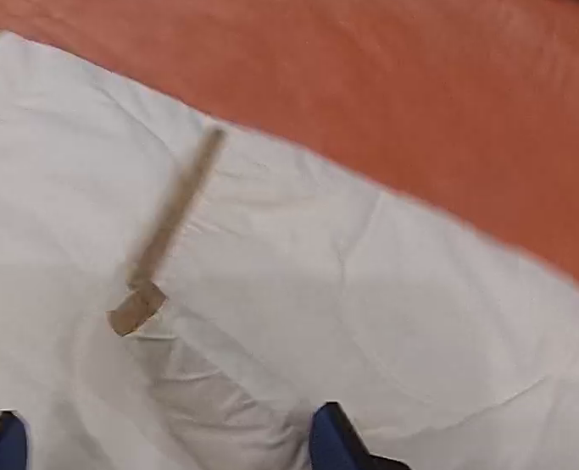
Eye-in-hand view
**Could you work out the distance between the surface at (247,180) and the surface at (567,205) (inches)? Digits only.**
8.7

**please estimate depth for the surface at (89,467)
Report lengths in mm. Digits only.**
119

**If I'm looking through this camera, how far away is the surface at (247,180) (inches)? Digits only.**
7.8

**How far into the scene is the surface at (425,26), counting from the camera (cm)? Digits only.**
42.4

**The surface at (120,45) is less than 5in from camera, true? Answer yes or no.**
No

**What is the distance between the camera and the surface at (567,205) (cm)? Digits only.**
30.1

